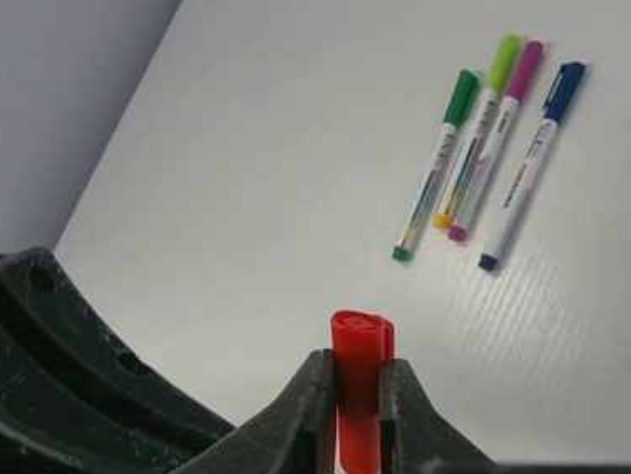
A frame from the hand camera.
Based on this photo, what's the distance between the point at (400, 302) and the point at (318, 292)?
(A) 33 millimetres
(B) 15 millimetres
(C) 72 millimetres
(C) 72 millimetres
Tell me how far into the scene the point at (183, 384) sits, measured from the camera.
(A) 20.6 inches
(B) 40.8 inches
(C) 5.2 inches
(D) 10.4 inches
(A) 20.6 inches
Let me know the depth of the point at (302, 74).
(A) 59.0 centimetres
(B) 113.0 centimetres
(A) 59.0 centimetres
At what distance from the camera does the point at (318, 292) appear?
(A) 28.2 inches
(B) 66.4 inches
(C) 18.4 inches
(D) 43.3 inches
(C) 18.4 inches
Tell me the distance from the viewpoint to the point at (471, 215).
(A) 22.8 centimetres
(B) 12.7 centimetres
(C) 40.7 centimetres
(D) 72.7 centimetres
(C) 40.7 centimetres
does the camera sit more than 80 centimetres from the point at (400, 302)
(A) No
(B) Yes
(A) No
